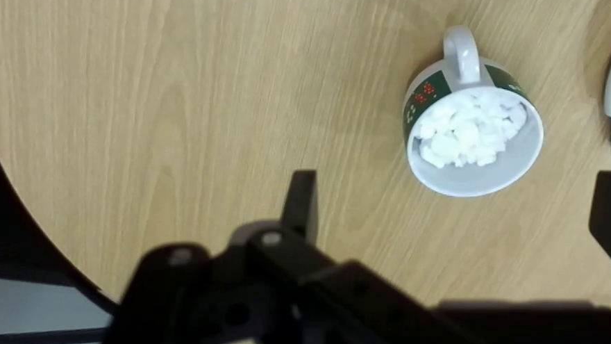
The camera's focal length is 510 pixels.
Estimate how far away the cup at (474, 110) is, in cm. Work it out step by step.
True size ≈ 12.1 cm
Endpoints: (411, 170), (512, 76)
Size in pixels = √((512 - 411)² + (170 - 76)²) = 138 px
Depth = focal length × true size / size in pixels = 510 × 12.1 / 138 = 44.7 cm
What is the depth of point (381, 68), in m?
0.498
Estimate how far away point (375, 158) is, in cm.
56.2
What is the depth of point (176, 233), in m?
0.615
